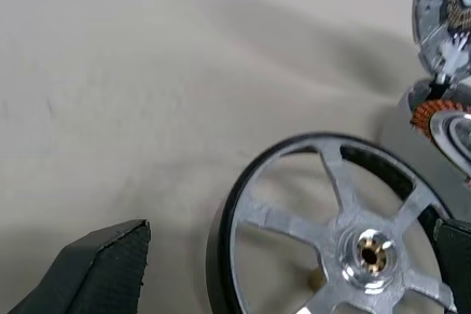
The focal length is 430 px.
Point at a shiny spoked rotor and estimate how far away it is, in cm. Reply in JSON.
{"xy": [368, 267], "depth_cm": 12.0}
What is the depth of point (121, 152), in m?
0.15
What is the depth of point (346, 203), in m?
0.13
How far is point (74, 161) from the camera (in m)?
0.14
